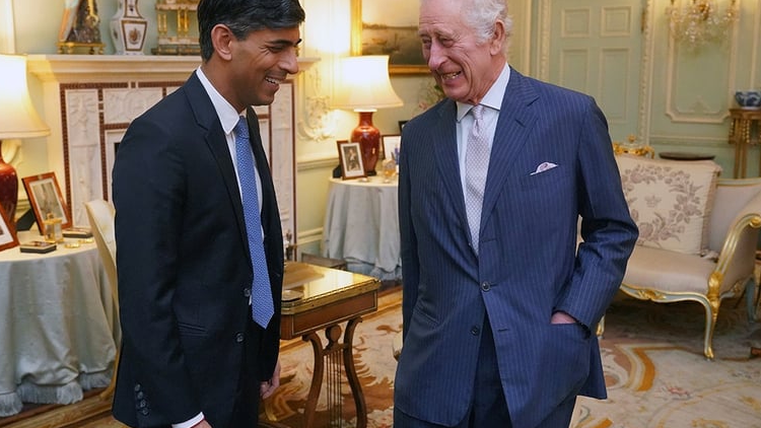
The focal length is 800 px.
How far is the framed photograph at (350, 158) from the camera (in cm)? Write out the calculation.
Endpoints: (348, 140), (353, 179)
True span ≈ 29.9 cm
Span in pixels = √((353 - 348)² + (179 - 140)²) = 39 px
Depth = focal length × true span / span in pixels = 800 × 29.9 / 39 = 613.3 cm
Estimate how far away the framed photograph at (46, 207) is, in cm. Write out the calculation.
Endpoints: (43, 173), (63, 229)
True span ≈ 30.3 cm
Span in pixels = √((63 - 43)² + (229 - 173)²) = 59 px
Depth = focal length × true span / span in pixels = 800 × 30.3 / 59 = 410.8 cm
